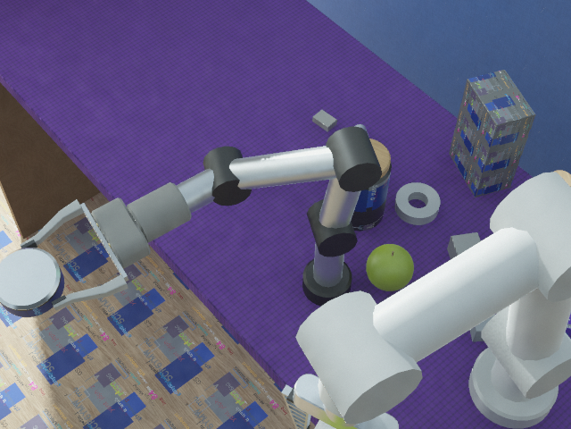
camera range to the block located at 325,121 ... 1.52 m
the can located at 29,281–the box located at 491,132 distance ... 0.69 m
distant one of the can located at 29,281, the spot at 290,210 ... the spot at 290,210
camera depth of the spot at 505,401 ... 1.20 m
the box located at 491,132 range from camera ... 1.32 m
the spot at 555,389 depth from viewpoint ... 1.21 m
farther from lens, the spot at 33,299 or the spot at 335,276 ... the spot at 335,276
